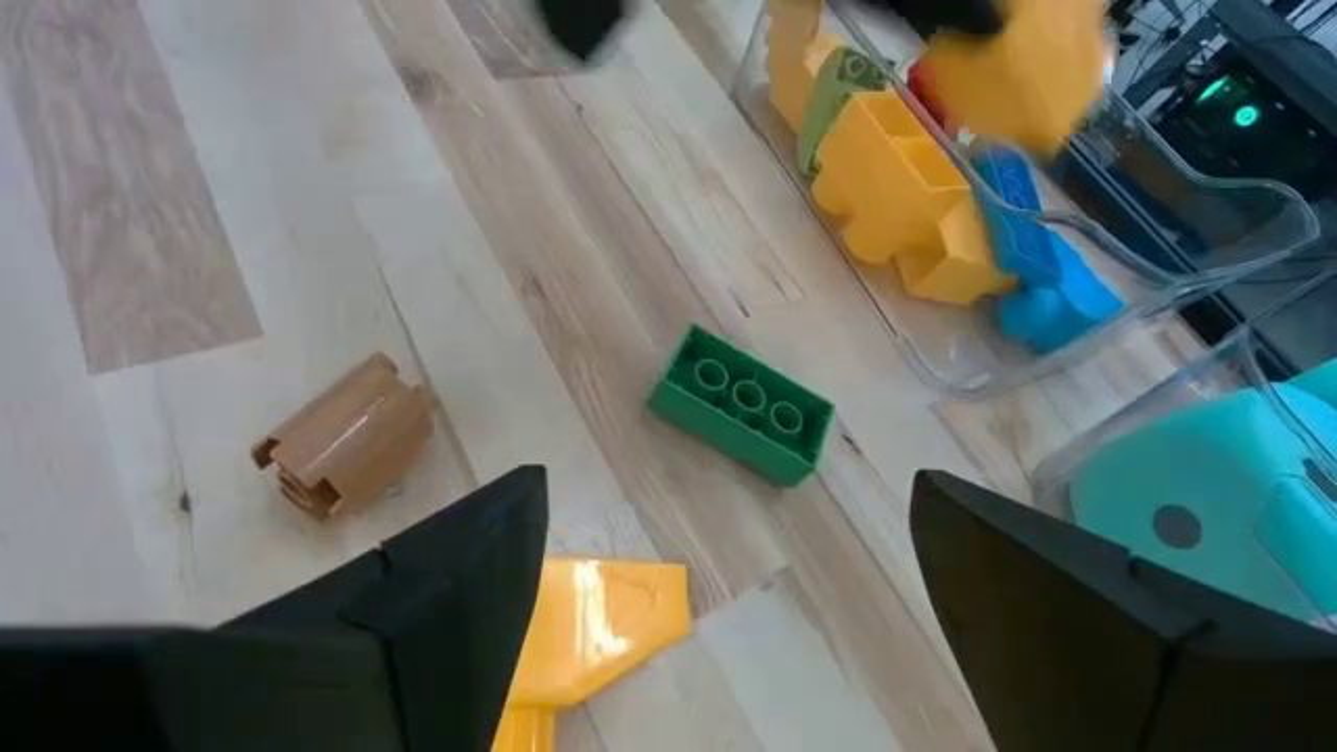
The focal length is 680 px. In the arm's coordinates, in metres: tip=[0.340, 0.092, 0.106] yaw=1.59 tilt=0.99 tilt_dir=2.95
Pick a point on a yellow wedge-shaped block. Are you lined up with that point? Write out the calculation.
Yellow wedge-shaped block: at (611, 608)
Where the gripper would land, going straight down: (604, 628)
Error right in the picture ~ 0.002 m
Error up in the picture ~ 0.005 m
Picture right, in the arm's axes = (cos(yaw), sin(yaw)) = (cos(1.59), sin(1.59)) = (-0.019, 1.000)
Picture up, in the arm's axes = (-sin(yaw), cos(yaw)) = (-1.000, -0.019)
Move = error right * picture right + error up * picture up = 0.002 * (-0.019, 1.000) + 0.005 * (-1.000, -0.019) = (-0.005, 0.002) m
Target = tip + move = (0.340, 0.092) + (-0.005, 0.002) = (0.335, 0.094) m
Distance to move = sqrt((-0.005)**2 + 0.002**2) = 0.005 m
Lined up (within 0.02 m)? 0.005 < 0.02, so yes
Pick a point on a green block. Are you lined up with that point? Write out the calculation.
Green block: at (725, 397)
Where the gripper would land, going straight down: (604, 628)
Error right in the picture ~ 0.046 m
Error up in the picture ~ 0.091 m
Picture right, in the arm's axes = (cos(yaw), sin(yaw)) = (cos(1.59), sin(1.59)) = (-0.019, 1.000)
Picture up, in the arm's axes = (-sin(yaw), cos(yaw)) = (-1.000, -0.019)
Move = error right * picture right + error up * picture up = 0.046 * (-0.019, 1.000) + 0.091 * (-1.000, -0.019) = (-0.092, 0.044) m
Target = tip + move = (0.340, 0.092) + (-0.092, 0.044) = (0.248, 0.136) m
Distance to move = sqrt((-0.092)**2 + 0.044**2) = 0.102 m
Lined up (within 0.02 m)? 0.102 >= 0.02, so no
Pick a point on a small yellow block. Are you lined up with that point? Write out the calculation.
Small yellow block: at (535, 719)
Where the gripper would land, going straight down: (604, 628)
Error right in the picture ~ -0.014 m
Error up in the picture ~ -0.023 m
Picture right, in the arm's axes = (cos(yaw), sin(yaw)) = (cos(1.59), sin(1.59)) = (-0.019, 1.000)
Picture up, in the arm's axes = (-sin(yaw), cos(yaw)) = (-1.000, -0.019)
Move = error right * picture right + error up * picture up = -0.014 * (-0.019, 1.000) + (-0.023) * (-1.000, -0.019) = (0.023, -0.014) m
Target = tip + move = (0.340, 0.092) + (0.023, -0.014) = (0.363, 0.078) m
Distance to move = sqrt(0.023**2 + (-0.014)**2) = 0.027 m
Lined up (within 0.02 m)? 0.027 >= 0.02, so no
